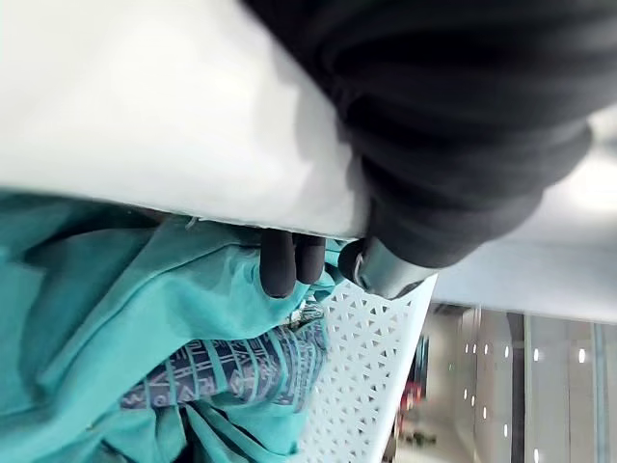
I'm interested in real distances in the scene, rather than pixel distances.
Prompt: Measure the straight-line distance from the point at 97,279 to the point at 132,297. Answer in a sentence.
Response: The distance is about 0.7 in.

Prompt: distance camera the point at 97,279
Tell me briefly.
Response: About 4.6 in.

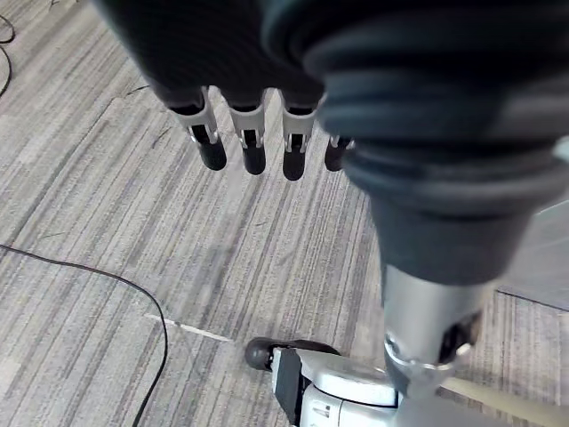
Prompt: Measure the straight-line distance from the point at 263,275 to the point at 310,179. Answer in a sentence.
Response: The distance is about 9.8 in.

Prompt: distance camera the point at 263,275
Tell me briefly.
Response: About 21.7 in.

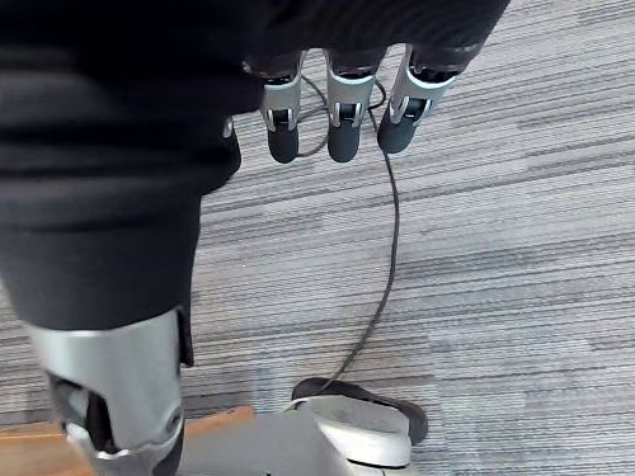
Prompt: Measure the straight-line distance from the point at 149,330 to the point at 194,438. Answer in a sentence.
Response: The distance is about 6.7 in.

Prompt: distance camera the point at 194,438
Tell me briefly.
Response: About 7.7 in.

